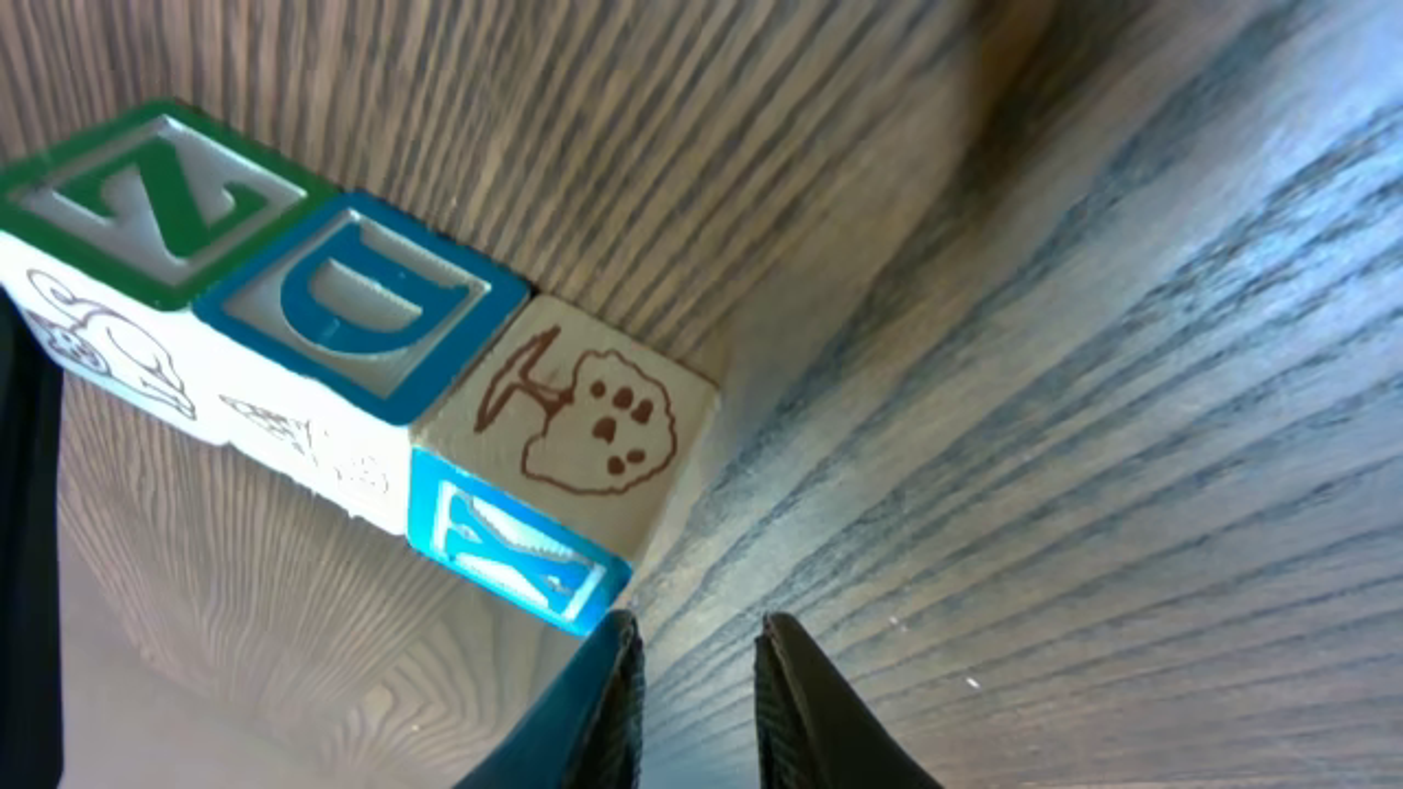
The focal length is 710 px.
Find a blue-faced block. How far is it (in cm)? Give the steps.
Position in the image: (367, 307)
Endpoints: (273, 466), (406, 216)
Span in pixels = √((406 − 273)² + (466 − 216)²) = 283 px
Actual span ≈ 3.8 cm
Depth = focal length × actual span ÷ span in pixels = 710 × 3.8 ÷ 283 = 9.5 cm
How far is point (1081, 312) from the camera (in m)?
0.073
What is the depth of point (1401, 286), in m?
0.061
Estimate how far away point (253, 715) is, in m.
0.538
